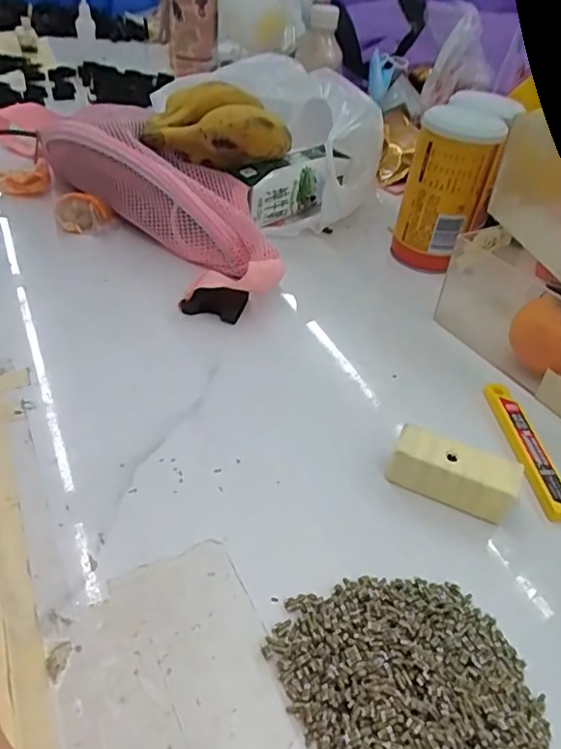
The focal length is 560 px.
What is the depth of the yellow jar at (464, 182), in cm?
47.6
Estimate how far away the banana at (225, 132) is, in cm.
48.4
